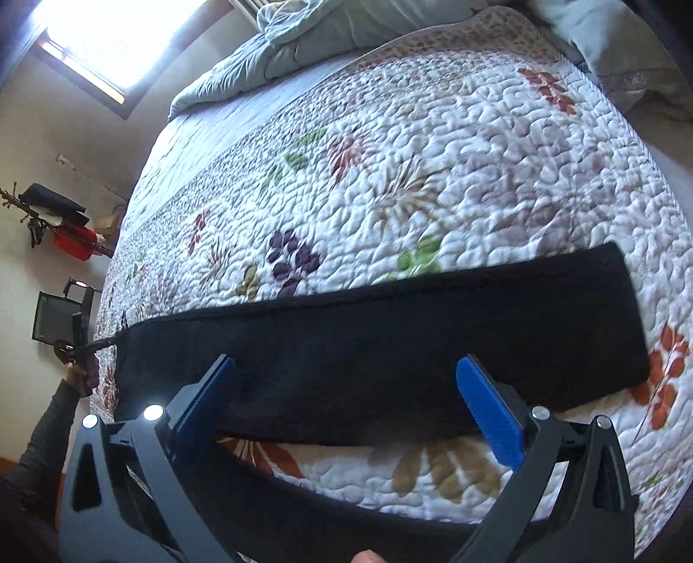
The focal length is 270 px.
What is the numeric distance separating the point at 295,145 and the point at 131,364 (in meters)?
0.52

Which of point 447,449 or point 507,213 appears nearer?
point 447,449

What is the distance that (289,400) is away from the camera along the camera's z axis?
20.2cm

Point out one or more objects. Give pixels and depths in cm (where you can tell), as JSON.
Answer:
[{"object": "window", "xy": [121, 34]}, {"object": "bunched grey duvet", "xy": [302, 39]}, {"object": "quilted floral bedspread", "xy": [433, 173], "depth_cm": 21.6}, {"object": "dark chair", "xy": [56, 320]}]

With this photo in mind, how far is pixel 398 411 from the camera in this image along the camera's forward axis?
164mm

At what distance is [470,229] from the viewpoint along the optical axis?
18.6 cm

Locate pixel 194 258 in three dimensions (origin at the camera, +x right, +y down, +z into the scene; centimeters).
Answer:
(-25.1, -4.1, 37.9)

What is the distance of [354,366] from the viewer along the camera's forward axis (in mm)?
188

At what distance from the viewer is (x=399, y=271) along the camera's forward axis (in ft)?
0.67

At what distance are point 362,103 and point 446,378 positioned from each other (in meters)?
0.34

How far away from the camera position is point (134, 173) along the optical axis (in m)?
1.81

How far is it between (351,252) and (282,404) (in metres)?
0.14

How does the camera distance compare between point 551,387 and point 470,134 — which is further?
point 470,134

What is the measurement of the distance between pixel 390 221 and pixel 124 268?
33.84 inches

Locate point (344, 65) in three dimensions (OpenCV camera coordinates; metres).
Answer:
(-0.006, -0.410, 0.372)

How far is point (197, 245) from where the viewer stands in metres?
0.39

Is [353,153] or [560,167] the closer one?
[560,167]

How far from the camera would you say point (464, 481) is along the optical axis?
0.13m
